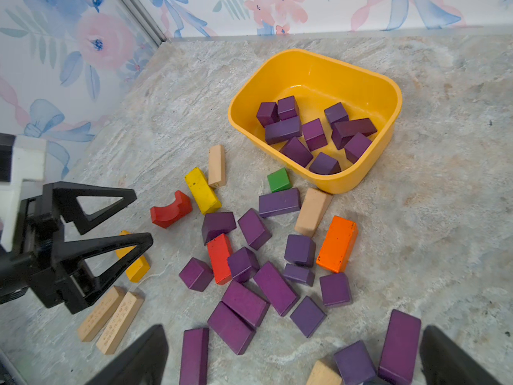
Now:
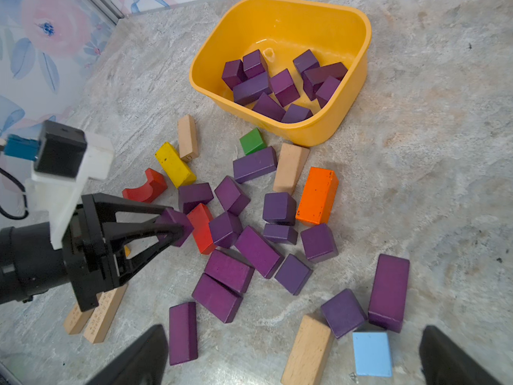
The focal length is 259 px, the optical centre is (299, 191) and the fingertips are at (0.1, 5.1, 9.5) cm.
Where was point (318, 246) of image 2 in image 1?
[336, 294]
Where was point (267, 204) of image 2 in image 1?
[290, 246]
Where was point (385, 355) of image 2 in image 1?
out of view
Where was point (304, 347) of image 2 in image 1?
out of view
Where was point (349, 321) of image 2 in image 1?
[360, 374]
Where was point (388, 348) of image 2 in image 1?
out of view
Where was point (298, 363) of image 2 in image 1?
out of view
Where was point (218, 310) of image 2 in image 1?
[232, 340]
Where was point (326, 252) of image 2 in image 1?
[343, 301]
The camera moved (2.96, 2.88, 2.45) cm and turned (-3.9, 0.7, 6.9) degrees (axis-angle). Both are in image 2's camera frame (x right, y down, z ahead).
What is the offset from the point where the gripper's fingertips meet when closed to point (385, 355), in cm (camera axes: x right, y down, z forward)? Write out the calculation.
Match in image 1: out of view, so can't triangulate
Depth by eye ≈ 23.3 cm
Right of the camera ≈ 7.9 cm
Down from the camera ≈ 13.7 cm
From the fingertips = (right, down, depth) - fingertips = (7.9, 13.7, 23.3) - (0.1, 5.1, 9.5) = (7.8, 8.6, 13.8) cm
Is that point where the fingertips would close? no
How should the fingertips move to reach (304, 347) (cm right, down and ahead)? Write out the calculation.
Match in image 1: out of view, so can't triangulate
Depth by eye ≈ 25.6 cm
Right of the camera ≈ 0.6 cm
Down from the camera ≈ 14.4 cm
From the fingertips = (right, down, depth) - fingertips = (0.6, 14.4, 25.6) - (0.1, 5.1, 9.5) = (0.5, 9.3, 16.1) cm
Is that point where the fingertips would close? no
